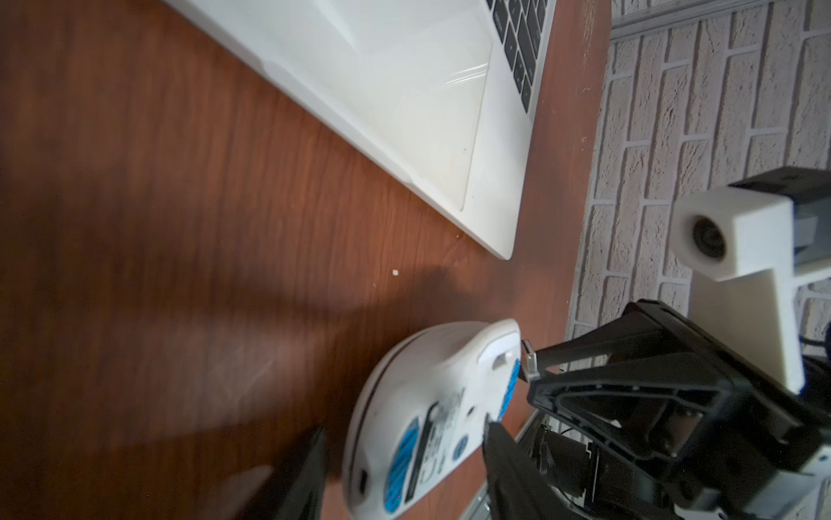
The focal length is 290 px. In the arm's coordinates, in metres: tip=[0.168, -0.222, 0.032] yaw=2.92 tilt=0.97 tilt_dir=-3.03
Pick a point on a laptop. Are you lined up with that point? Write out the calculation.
Laptop: at (420, 76)
Where the gripper would land, going straight down: (409, 432)
Error right in the picture ≈ 0.026 m
Error up in the picture ≈ 0.109 m
Picture right, in the arm's axes = (cos(yaw), sin(yaw)) = (cos(2.92), sin(2.92)) = (-0.976, 0.220)
Picture up, in the arm's axes = (-sin(yaw), cos(yaw)) = (-0.220, -0.976)
Move = error right * picture right + error up * picture up = 0.026 * (-0.976, 0.220) + 0.109 * (-0.220, -0.976) = (-0.049, -0.101) m
Target = tip + move = (0.168, -0.222) + (-0.049, -0.101) = (0.119, -0.323) m
Distance to move = sqrt((-0.049)^2 + (-0.101)^2) = 0.112 m
Lined up (within 0.02 m)? 0.112 >= 0.02, so no
